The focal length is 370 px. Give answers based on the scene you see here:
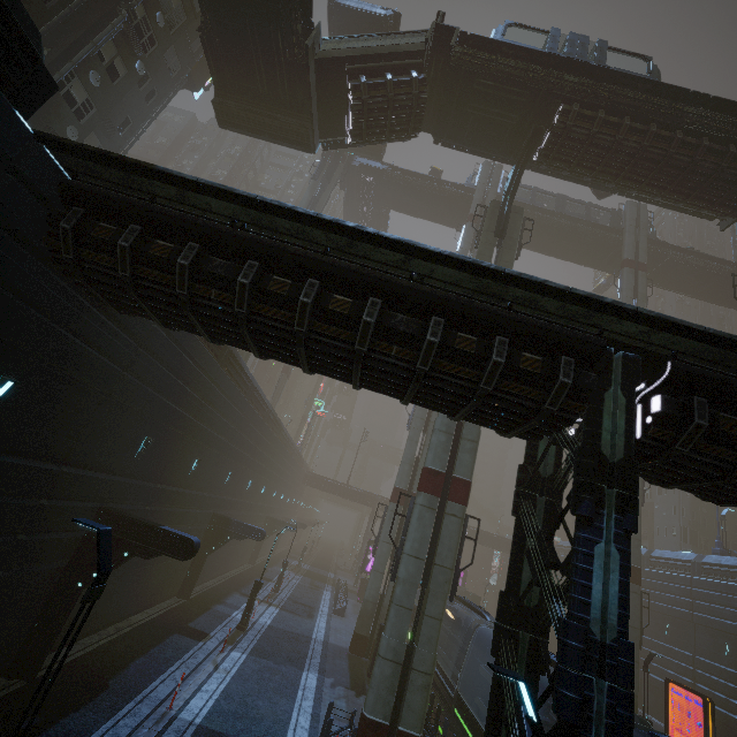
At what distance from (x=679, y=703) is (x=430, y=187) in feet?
171

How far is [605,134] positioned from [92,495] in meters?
27.4

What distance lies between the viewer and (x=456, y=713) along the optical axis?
15.3m

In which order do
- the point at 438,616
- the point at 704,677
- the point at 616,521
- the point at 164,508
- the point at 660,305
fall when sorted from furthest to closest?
1. the point at 660,305
2. the point at 704,677
3. the point at 164,508
4. the point at 438,616
5. the point at 616,521

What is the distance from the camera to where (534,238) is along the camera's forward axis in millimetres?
41531

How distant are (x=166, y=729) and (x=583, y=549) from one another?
13.2 metres

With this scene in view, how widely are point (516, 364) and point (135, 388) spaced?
39.8 feet

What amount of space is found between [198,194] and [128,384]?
753cm

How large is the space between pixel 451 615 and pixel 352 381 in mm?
17441

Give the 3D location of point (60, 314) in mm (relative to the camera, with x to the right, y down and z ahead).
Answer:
(-7543, -1311, 9023)

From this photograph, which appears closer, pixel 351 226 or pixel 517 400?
pixel 351 226

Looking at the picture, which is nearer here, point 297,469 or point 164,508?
point 164,508

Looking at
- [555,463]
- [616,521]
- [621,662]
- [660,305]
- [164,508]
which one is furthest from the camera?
[660,305]

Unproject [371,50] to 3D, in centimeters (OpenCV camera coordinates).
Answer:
(15, -1609, 1862)

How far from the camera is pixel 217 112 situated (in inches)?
845

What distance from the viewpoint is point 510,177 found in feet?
71.6

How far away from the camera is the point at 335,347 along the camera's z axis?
7.95m

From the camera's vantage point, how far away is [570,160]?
66.5 feet

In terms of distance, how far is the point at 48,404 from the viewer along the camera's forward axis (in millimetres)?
9742

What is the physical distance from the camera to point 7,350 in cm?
827

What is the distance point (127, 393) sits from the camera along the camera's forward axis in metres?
12.3

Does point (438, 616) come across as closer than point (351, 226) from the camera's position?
No

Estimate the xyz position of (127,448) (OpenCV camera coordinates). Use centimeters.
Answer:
(-885, 294, 1352)
